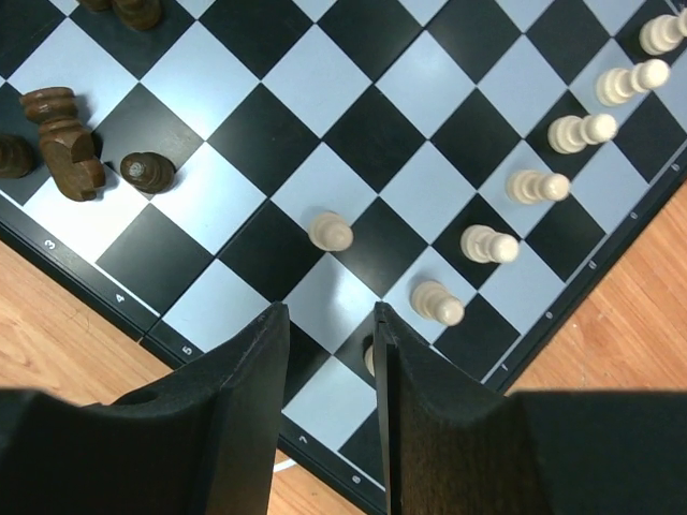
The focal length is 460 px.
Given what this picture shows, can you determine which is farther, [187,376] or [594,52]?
[594,52]

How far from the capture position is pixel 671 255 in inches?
9.58

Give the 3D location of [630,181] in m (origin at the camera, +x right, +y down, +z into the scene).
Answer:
(0.136, -0.036, 0.214)

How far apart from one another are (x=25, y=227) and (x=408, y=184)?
0.15 meters

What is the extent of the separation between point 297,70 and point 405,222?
0.247 feet

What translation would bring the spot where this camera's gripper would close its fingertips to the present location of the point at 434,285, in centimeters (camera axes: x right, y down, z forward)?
(4.2, -0.7, 4.5)

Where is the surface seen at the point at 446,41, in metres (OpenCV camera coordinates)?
(0.043, -0.090, 0.190)

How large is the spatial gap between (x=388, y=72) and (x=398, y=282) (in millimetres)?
87

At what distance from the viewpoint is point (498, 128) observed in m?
0.20

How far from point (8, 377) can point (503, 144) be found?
23.1cm

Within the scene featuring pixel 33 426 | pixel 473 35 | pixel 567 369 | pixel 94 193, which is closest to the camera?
pixel 33 426

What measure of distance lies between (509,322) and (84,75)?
201 millimetres

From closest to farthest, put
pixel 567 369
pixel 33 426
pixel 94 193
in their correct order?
1. pixel 33 426
2. pixel 94 193
3. pixel 567 369

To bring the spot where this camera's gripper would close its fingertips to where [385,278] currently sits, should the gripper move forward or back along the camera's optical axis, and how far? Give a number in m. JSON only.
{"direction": "forward", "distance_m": 0.049}

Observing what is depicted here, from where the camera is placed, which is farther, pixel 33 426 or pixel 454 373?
pixel 454 373

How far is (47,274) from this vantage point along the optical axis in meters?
0.17

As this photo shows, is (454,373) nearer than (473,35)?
Yes

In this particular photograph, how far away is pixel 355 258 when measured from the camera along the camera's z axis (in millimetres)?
194

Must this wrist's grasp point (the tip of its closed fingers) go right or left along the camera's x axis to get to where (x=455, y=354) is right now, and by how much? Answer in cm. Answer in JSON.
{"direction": "right", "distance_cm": 5.5}

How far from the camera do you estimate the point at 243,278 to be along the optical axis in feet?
0.61

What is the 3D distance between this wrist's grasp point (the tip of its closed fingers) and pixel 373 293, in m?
0.05

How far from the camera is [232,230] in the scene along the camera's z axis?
184 mm

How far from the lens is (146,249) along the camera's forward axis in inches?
7.05

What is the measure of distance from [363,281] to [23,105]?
5.42 inches

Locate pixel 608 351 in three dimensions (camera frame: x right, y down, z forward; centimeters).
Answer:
(14.1, 5.0, 24.3)

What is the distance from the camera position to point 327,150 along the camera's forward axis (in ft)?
0.61

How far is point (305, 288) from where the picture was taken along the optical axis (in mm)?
192
